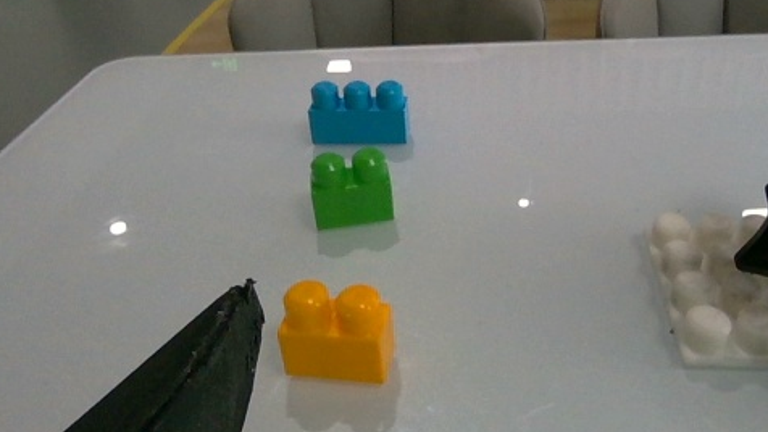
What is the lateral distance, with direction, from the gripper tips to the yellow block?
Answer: 7 centimetres left or so.
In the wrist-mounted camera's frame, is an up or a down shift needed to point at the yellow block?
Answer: It has to go down to point at the yellow block.
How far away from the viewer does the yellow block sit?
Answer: The depth is 38 centimetres.
